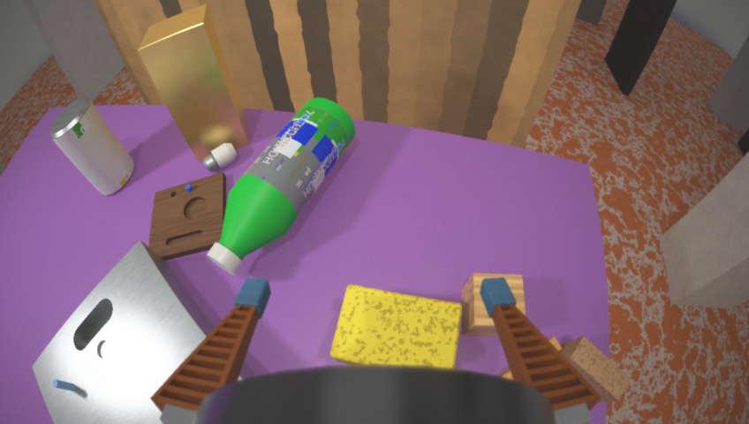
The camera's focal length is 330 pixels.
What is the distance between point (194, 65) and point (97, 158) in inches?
6.9 inches
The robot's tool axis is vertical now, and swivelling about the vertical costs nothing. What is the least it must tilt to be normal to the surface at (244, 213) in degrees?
30°
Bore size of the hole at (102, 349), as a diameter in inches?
0.7 inches
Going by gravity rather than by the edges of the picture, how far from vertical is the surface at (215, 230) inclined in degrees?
90°
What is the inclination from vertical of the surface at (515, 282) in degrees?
90°
